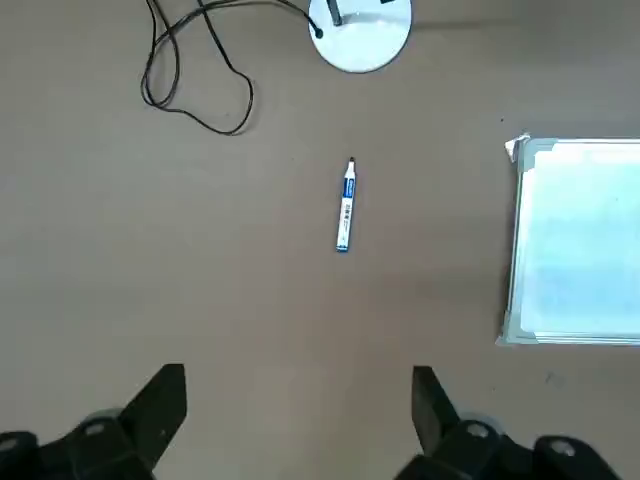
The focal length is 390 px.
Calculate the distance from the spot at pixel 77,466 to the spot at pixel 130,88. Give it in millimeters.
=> The vector from the spot at pixel 77,466 to the spot at pixel 130,88 has a length of 599 millimeters.
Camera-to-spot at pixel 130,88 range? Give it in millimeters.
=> The depth of the spot at pixel 130,88 is 560 millimeters.
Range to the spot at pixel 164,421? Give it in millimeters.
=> The range from the camera to the spot at pixel 164,421 is 122 millimeters.
